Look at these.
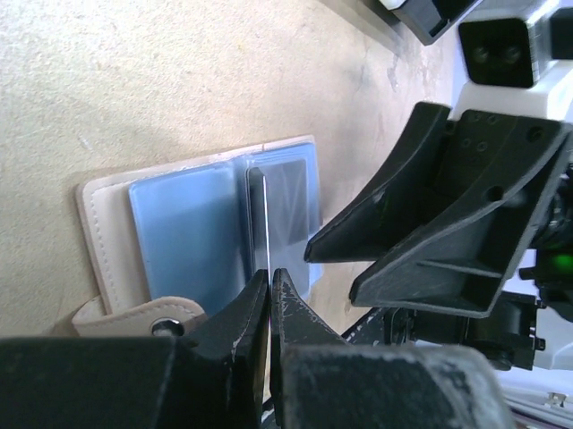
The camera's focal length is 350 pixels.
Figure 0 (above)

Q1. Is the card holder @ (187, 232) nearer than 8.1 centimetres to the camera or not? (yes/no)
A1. no

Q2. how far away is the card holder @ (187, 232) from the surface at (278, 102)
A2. roughly 10.1 centimetres

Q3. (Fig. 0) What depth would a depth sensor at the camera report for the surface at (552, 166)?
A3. roughly 15.7 centimetres

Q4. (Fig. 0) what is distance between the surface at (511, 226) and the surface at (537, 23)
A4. roughly 9.6 centimetres

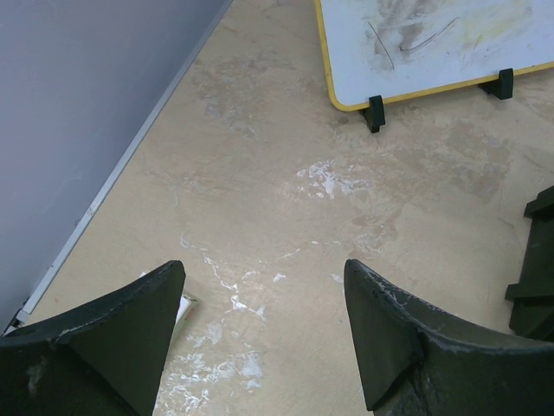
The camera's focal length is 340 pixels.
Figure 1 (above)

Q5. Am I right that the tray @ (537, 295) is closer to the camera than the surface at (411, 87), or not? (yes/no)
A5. yes

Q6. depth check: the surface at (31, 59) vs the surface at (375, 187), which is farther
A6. the surface at (375, 187)

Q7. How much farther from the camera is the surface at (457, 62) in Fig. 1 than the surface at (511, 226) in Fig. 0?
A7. 18.8 centimetres

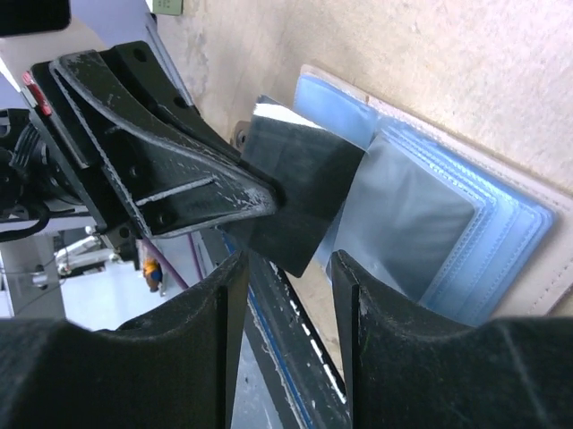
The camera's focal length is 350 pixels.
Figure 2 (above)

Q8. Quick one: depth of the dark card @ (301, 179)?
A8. roughly 16.0 centimetres

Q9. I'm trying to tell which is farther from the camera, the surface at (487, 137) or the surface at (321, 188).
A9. the surface at (321, 188)

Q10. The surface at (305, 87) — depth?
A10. roughly 18.4 centimetres

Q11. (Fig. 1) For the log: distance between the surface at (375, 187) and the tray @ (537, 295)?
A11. roughly 17.0 centimetres

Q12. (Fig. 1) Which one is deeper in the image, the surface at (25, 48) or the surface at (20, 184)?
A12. the surface at (20, 184)

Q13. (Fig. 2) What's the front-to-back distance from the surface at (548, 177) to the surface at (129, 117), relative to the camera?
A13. roughly 6.5 centimetres

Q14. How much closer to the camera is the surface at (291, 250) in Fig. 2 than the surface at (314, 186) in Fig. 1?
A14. 18.6 centimetres

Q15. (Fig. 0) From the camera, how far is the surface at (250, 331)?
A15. roughly 8.1 centimetres

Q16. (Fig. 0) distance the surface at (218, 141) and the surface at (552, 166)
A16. roughly 15.5 centimetres

